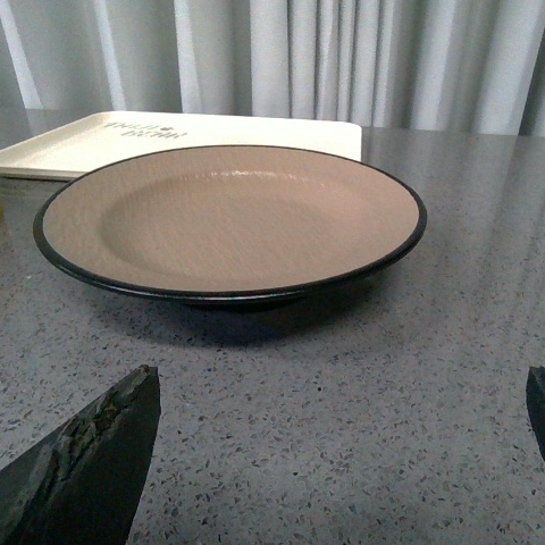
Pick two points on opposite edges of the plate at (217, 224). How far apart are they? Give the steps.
Actual size ≈ 20.5 cm
Opposite edges: (34, 225), (425, 225)
Size in the image = 425 - 34 = 391 px
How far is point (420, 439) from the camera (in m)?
0.180
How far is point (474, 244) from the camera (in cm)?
33.8
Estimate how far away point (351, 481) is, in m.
0.164
